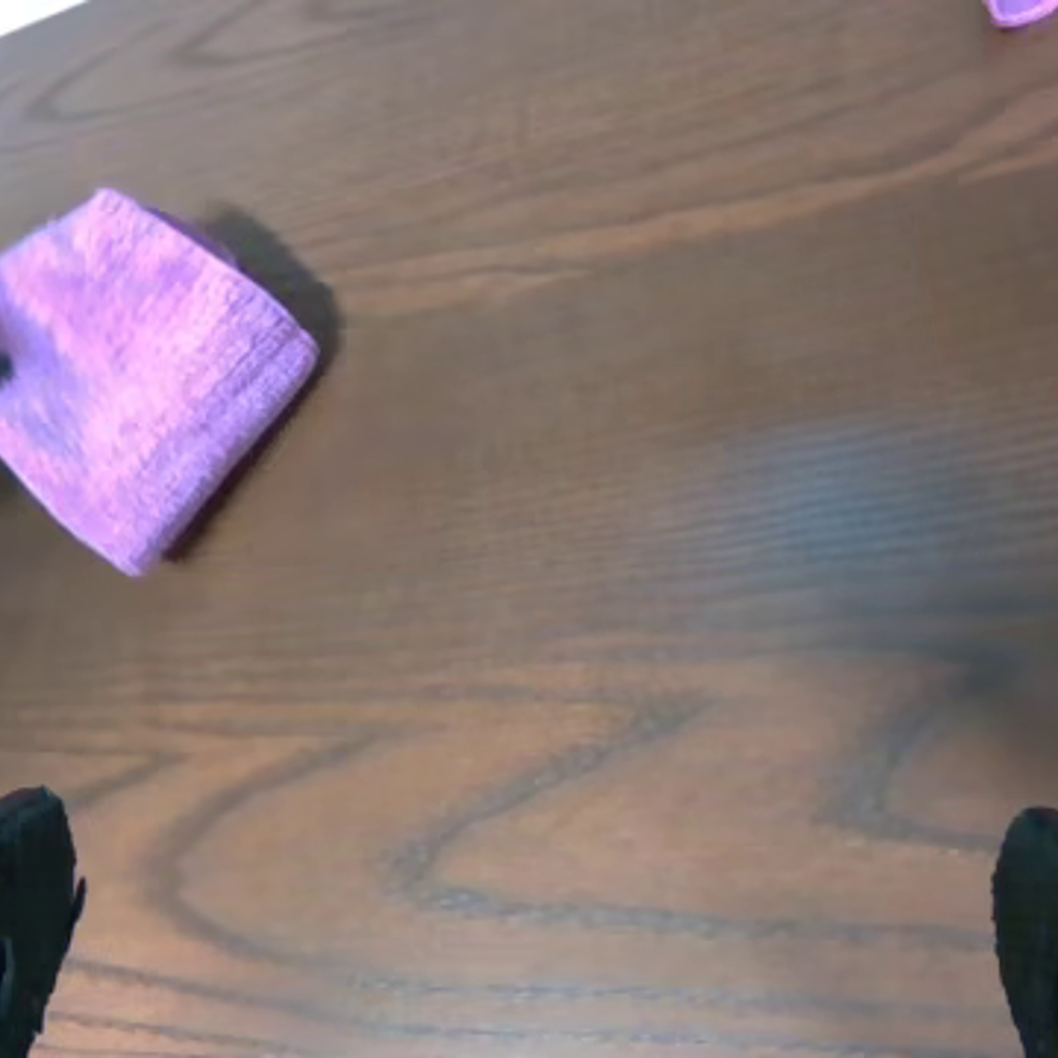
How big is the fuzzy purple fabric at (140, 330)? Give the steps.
True span: about 12.2 cm
Edge pixels: (9, 462), (221, 250)
Apparent span = sqrt((221 - 9)^2 + (462 - 250)^2) = 300 px
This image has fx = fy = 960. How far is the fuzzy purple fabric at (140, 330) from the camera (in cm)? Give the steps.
Depth = focal length * true span / apparent span = 960 * 12.2 / 300 = 39.0 cm
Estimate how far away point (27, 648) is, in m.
0.402
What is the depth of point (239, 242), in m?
0.470
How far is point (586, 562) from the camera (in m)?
0.329
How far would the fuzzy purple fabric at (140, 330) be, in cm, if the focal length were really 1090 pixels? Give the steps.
Depth = focal length * true span / apparent span = 1090 * 12.2 / 300 = 44.3 cm
